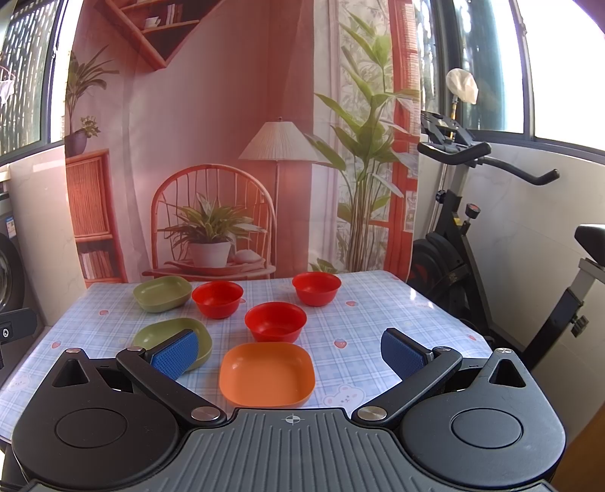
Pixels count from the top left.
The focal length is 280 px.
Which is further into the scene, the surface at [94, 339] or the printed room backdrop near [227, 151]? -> The printed room backdrop near [227, 151]
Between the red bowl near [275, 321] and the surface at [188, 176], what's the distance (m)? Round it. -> 0.52 m
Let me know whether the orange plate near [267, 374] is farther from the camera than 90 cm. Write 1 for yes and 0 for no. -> 0
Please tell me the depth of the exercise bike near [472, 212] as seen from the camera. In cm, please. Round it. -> 77 cm
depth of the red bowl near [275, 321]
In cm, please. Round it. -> 57 cm
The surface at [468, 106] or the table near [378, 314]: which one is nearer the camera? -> The table near [378, 314]
